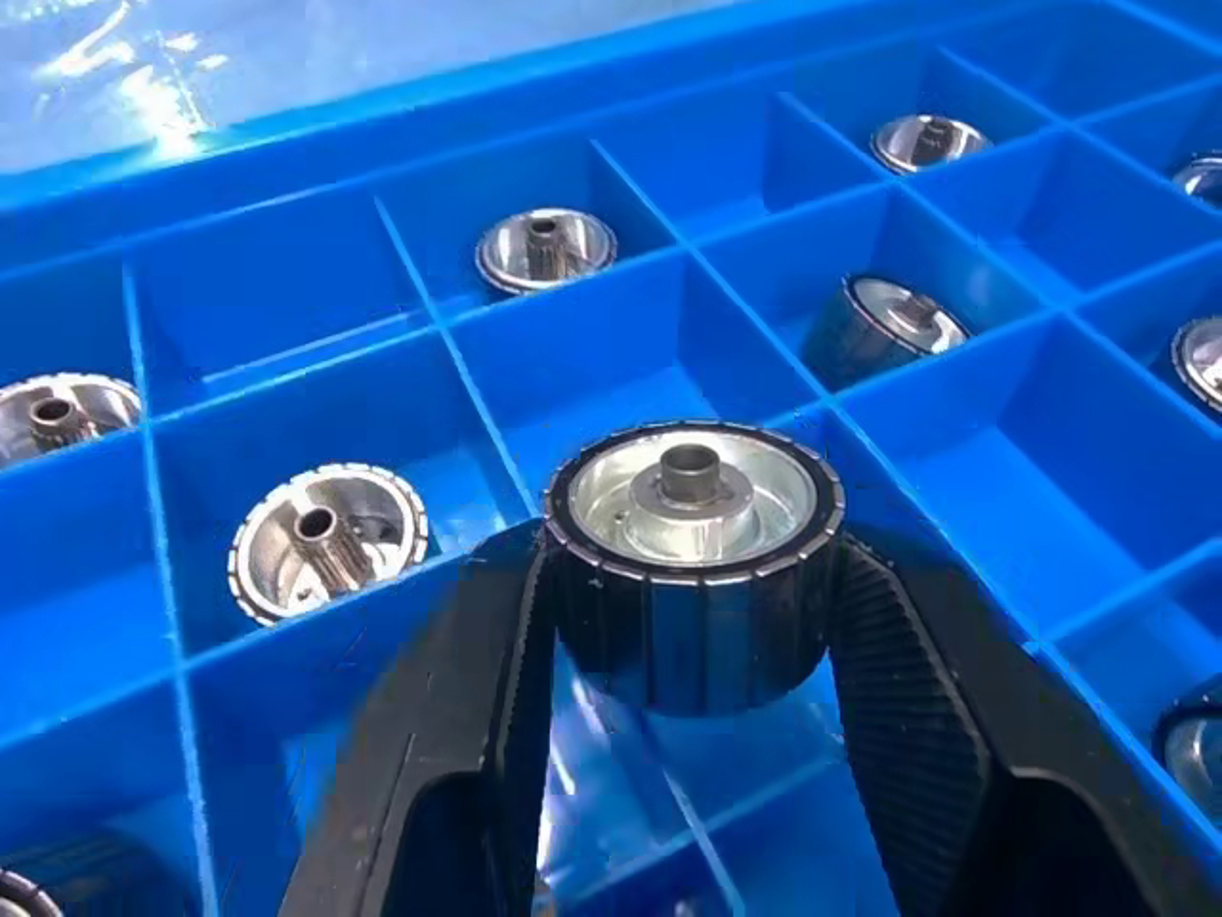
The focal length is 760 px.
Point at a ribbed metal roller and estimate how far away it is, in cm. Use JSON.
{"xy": [694, 530], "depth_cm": 8.4}
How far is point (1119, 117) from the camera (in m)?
0.193
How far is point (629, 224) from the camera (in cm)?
18.0
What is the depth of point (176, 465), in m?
0.137
